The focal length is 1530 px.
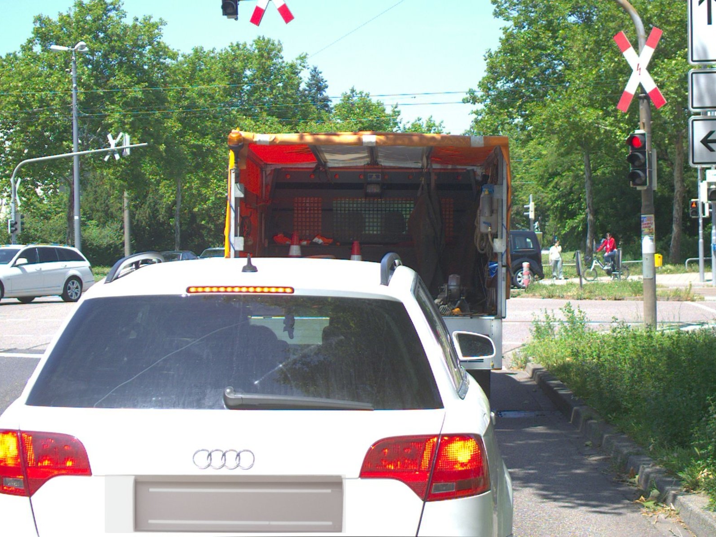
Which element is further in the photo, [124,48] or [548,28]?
[124,48]

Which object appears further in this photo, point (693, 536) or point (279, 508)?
point (693, 536)

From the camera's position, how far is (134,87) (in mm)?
75867

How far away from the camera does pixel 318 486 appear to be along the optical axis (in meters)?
4.67

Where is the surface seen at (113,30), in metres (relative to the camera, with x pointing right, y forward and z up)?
(-12.17, 76.18, 11.77)

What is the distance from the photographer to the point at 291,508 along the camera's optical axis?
442cm

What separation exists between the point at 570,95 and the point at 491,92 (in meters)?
8.93

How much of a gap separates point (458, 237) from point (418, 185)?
0.64m

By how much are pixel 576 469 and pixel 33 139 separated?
66.5m

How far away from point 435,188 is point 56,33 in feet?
224

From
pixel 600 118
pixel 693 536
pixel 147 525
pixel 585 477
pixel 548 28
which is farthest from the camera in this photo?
pixel 548 28

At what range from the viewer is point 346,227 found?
15.1m

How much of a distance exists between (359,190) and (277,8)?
441 inches

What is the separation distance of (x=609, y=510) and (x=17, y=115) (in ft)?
231

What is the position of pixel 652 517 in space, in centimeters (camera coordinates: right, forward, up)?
(162, 848, -137)

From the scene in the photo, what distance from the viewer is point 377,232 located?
1505cm

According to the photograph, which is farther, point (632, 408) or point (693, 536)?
point (632, 408)

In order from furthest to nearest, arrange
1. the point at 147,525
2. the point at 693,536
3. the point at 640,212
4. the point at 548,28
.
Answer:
the point at 640,212
the point at 548,28
the point at 693,536
the point at 147,525

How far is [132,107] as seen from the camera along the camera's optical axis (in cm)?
7538

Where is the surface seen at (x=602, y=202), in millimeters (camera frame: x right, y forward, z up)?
(11388, 71733, 3064)

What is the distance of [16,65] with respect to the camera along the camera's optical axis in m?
75.2

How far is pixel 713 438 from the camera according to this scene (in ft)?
29.4

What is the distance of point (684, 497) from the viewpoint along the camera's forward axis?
339 inches
